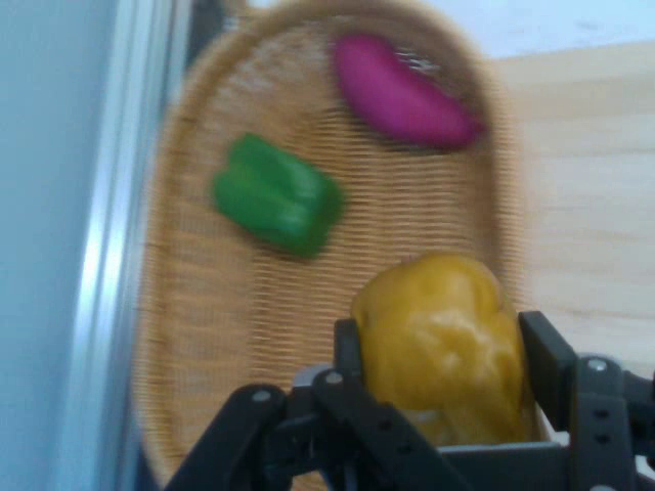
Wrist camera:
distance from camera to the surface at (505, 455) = 4.3 inches.
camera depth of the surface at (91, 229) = 20.3 inches.
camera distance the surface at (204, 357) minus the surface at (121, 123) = -3.4 inches.
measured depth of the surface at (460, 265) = 6.8 inches.
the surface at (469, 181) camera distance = 15.5 inches.
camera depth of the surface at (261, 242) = 17.9 inches.
